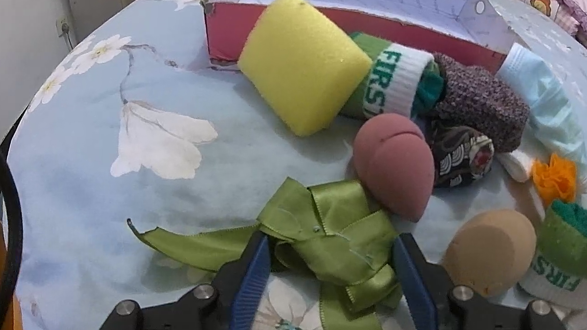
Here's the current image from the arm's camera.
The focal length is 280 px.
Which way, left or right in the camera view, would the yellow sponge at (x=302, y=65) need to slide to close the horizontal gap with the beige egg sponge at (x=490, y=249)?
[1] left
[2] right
[2]

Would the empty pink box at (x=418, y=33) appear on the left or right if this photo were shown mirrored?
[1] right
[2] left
[2]

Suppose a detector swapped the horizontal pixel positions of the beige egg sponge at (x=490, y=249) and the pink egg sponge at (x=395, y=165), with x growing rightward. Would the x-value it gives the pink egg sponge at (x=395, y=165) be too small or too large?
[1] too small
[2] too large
[2]

